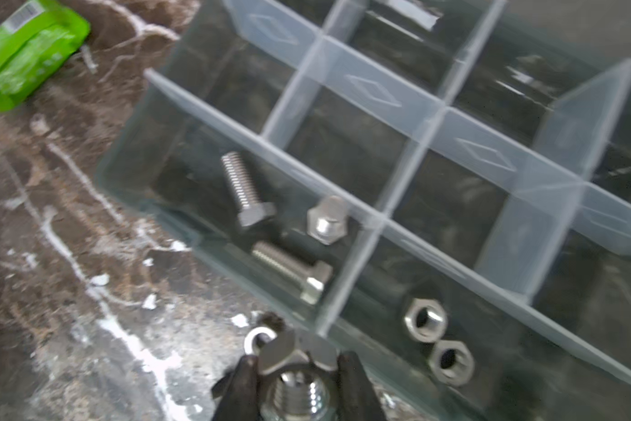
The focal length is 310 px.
<question>Does the width of the silver nut @ x=452, y=364 exceed 1 cm?</question>
<answer>yep</answer>
<question>How distant is the silver nut @ x=452, y=364 from the translucent divider @ x=270, y=27? Tell me briefly.</question>
<answer>Measured in 3D, the distance from the translucent divider @ x=270, y=27 to the silver nut @ x=452, y=364 is 22.3 cm.</answer>
